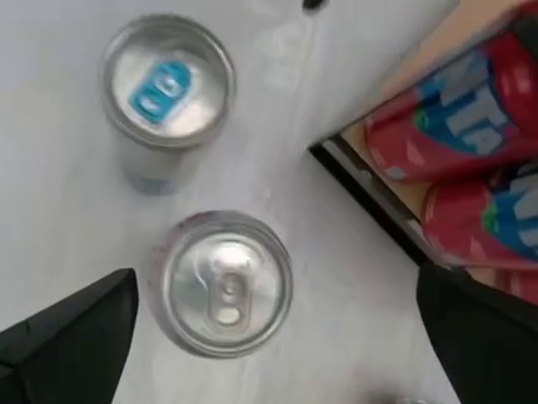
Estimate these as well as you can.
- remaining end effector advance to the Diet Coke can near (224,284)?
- 4.4 centimeters
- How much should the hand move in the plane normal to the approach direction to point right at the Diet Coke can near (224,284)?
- 1.7 centimeters to the left and 2.1 centimeters down
